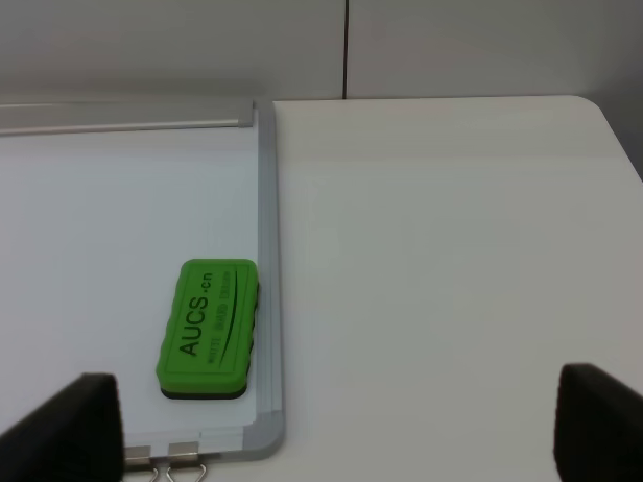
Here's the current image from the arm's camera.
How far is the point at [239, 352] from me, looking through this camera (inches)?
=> 16.5 in or so.
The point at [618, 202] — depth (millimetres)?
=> Roughly 555 mm.
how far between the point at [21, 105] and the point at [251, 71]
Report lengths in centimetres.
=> approx 23.7 cm
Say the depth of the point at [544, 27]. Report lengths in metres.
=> Roughly 0.634 m from the viewpoint.
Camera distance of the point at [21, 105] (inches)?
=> Roughly 25.8 in from the viewpoint.
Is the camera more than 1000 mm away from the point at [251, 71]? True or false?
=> false
